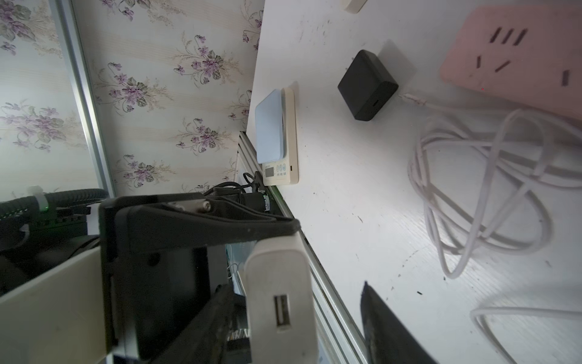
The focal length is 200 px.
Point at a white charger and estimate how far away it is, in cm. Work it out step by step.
Pixel: (276, 267)
Endpoints: (246, 308), (313, 297)
Apparent size = √((313 − 246)² + (308 − 297)²) = 68 px
Actual size ≈ 2.7 cm
Depth = focal length × actual size / apparent size = 200 × 2.7 / 68 = 7.9 cm
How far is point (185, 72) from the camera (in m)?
0.559
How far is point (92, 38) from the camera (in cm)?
44.9
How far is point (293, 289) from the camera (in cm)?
8.1
